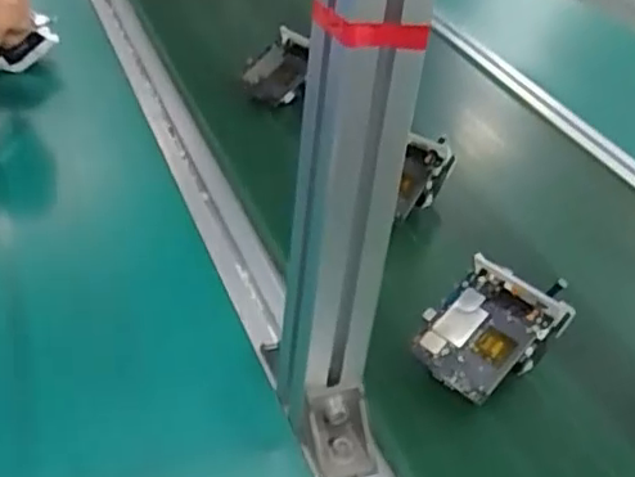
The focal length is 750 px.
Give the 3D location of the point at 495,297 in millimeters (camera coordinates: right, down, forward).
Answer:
(126, 42, 526)

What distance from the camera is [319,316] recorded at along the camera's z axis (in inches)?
16.99

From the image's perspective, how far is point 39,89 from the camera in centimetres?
79.3

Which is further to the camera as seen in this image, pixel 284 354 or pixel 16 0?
pixel 16 0

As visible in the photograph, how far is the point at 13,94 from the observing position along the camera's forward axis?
31.27 inches

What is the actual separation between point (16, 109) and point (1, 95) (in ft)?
0.111

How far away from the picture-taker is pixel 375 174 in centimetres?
37.3

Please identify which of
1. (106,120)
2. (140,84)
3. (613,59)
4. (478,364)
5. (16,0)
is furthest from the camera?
(613,59)

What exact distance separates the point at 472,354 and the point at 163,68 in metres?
0.528

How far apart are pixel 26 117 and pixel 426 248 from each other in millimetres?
418

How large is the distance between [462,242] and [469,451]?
0.267 metres

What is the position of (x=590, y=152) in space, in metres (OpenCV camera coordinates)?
(0.307, -0.096, 0.837)

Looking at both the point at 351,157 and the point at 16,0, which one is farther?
the point at 16,0

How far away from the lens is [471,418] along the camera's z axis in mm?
492

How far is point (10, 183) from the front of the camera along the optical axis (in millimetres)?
715

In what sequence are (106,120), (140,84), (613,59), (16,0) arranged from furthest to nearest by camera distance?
(613,59) > (140,84) > (106,120) > (16,0)

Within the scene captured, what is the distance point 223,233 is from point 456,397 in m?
0.259

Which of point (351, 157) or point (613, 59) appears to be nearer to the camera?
point (351, 157)

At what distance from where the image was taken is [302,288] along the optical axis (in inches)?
17.06

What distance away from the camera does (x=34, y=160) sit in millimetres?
730

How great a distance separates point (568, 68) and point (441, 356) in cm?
112.5

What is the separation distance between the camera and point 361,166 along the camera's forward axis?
372 millimetres

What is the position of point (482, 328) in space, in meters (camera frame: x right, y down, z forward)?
(0.114, 0.062, 0.514)
